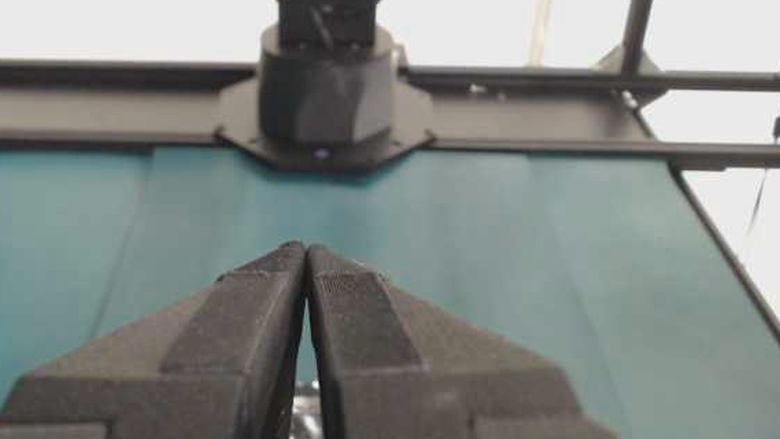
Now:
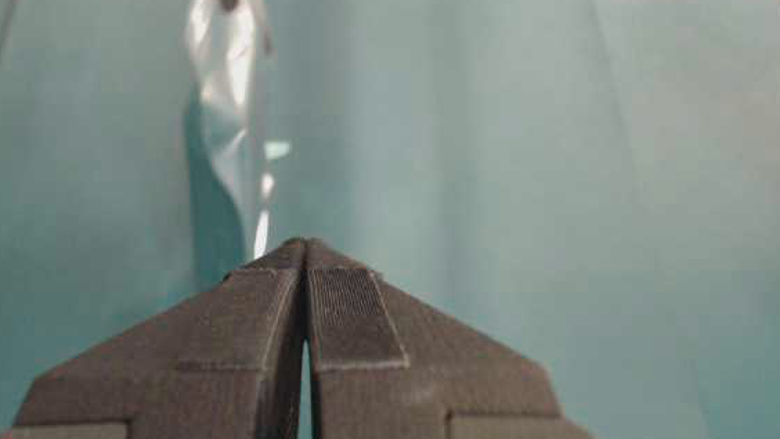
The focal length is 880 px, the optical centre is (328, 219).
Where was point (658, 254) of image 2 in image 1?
[619, 408]
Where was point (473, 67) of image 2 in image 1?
[455, 279]
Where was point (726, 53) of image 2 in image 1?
[664, 263]
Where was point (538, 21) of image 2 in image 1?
[506, 246]
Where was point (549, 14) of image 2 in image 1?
[515, 241]
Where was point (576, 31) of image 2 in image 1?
[537, 252]
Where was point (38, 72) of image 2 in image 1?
[104, 294]
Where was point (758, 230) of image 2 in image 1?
[704, 388]
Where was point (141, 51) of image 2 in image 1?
[186, 277]
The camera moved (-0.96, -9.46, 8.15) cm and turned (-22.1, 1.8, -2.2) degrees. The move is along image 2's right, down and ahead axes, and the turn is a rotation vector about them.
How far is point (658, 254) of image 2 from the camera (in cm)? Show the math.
Same point in image 1: (619, 408)
Lens distortion: small
Without the rotation = (619, 408) rotated by (22.1, -1.8, 2.2) degrees = (585, 74)
Disparity in y = 74 − 254 = -180 px
Pixels from centre = 74 − 219 = -145 px
Depth = (focal length × move down − pixels from centre × move ahead) ÷ disparity = (880 × (-9.46) − (-145) × 8.15) ÷ (-180) = (-8324.8 − (-1181.75)) ÷ (-180) = -7143.05 ÷ (-180) = 39.7 cm
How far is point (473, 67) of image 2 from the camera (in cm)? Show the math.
Same point in image 1: (455, 279)
Lens distortion: small
Without the rotation = (455, 279) rotated by (22.1, -1.8, 2.2) degrees = (436, -65)
Disparity in y = -65 − 67 = -132 px
Pixels from centre = -65 − 219 = -284 px
Depth = (focal length × move down − pixels from centre × move ahead) ÷ disparity = (880 × (-9.46) − (-284) × 8.15) ÷ (-132) = (-8324.8 − (-2314.6)) ÷ (-132) = -6010.2 ÷ (-132) = 45.5 cm
